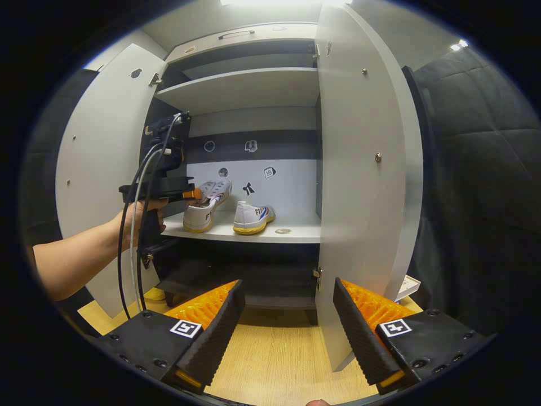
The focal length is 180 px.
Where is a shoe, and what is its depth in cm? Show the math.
Pixel: (255, 216)
Endpoints: (235, 216), (267, 222)
Size in pixels = sqrt((267 - 235)**2 + (222 - 216)**2) = 33 px
Physical size ~ 7.2 cm
Depth = focal length * physical size / size in pixels = 180 * 7.2 / 33 = 39.3 cm
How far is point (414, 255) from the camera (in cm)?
86.7
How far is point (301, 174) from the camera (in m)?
0.608
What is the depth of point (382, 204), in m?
0.126
